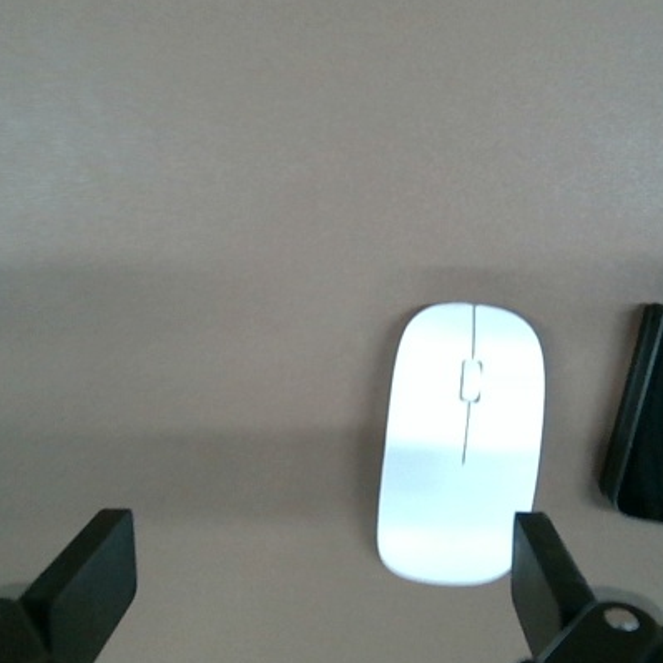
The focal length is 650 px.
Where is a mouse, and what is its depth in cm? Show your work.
Location: (464, 427)
Edges: (448, 584), (477, 304)
Size in the image = √((477 − 448)² + (584 − 304)²) = 281 px
Actual size ≈ 10.9 cm
Distance = focal length × actual size / size in the image = 650 × 10.9 / 281 = 25.2 cm
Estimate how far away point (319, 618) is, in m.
0.266
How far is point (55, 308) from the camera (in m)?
0.251
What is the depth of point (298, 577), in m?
0.264
